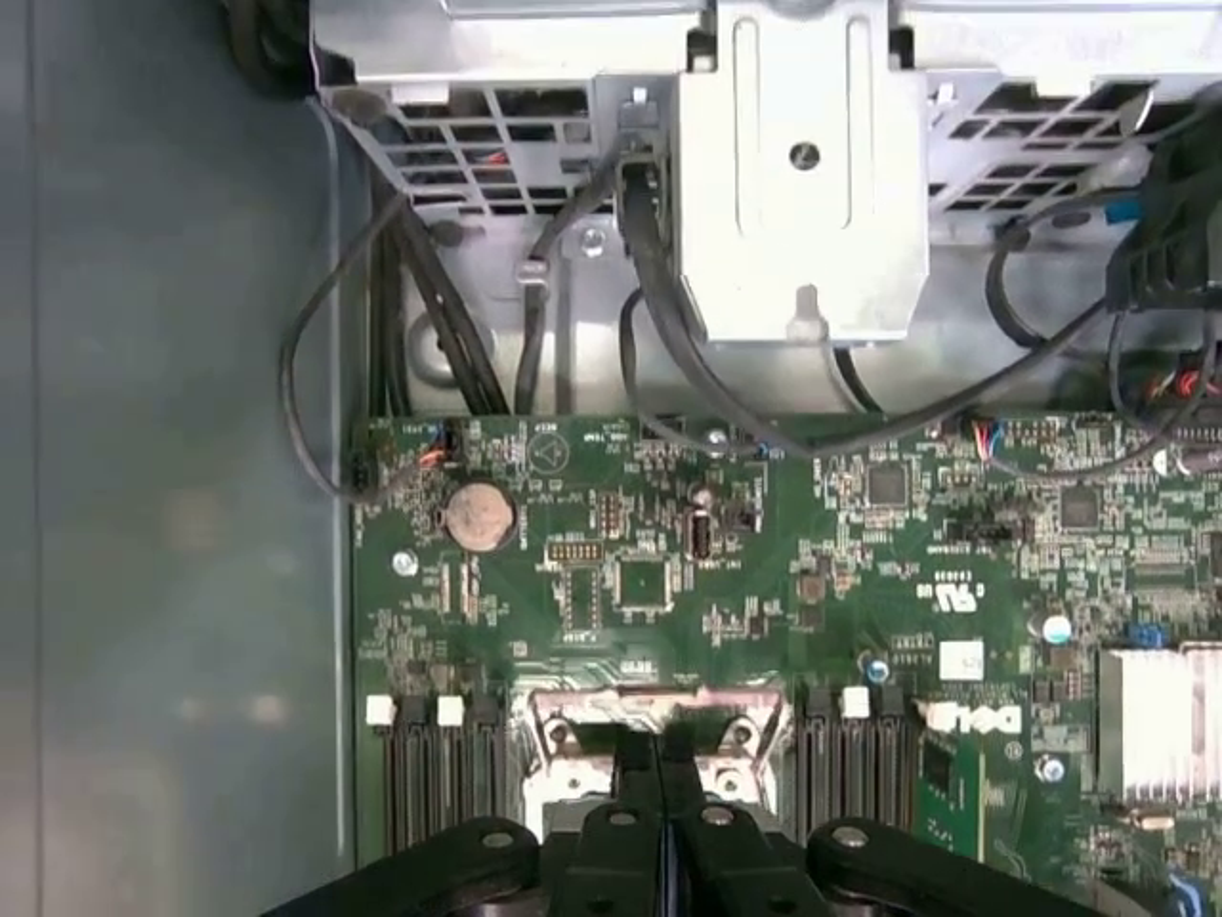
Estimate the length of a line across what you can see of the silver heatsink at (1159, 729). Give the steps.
Real size: about 4.3 cm
Endpoints: (1159, 652), (1159, 801)
Apparent size = 801 - 652 = 149 px
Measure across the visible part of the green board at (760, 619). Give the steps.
Real size: about 22.9 cm
Endpoints: (353, 551), (1097, 677)
Apparent size = sqrt((1097 - 353)^2 + (677 - 551)^2) = 755 px
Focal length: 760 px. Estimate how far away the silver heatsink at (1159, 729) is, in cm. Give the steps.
Distance = focal length * real size / apparent size = 760 * 4.3 / 149 = 21.9 cm
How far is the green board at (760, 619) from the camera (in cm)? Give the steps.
Distance = focal length * real size / apparent size = 760 * 22.9 / 755 = 23.1 cm
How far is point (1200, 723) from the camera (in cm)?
21.7
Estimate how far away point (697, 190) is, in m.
0.147
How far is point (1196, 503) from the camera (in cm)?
22.6
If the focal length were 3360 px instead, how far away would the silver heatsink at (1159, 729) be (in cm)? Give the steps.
Distance = focal length * real size / apparent size = 3360 * 4.3 / 149 = 97.0 cm
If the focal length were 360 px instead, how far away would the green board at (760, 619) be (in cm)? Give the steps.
Distance = focal length * real size / apparent size = 360 * 22.9 / 755 = 10.9 cm
